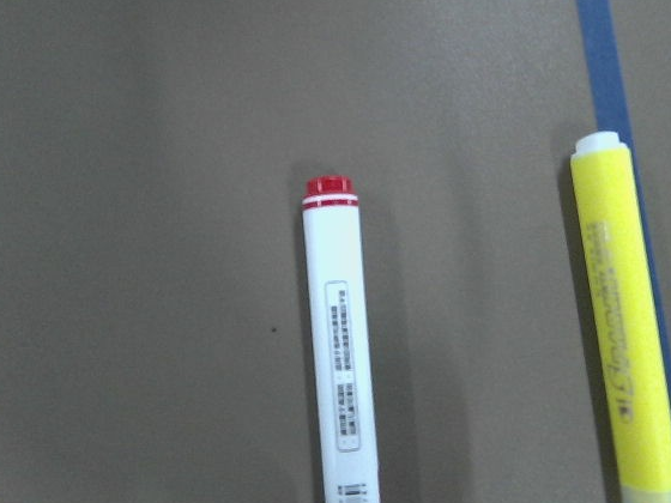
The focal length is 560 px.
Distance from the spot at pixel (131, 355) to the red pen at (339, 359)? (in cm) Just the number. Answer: 6.1
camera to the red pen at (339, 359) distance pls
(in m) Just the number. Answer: 0.148
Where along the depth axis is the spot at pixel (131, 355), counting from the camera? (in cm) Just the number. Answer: 16.2
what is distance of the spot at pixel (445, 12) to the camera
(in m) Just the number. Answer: 0.169
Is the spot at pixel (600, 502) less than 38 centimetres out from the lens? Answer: Yes.
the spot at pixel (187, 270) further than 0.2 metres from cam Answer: No.
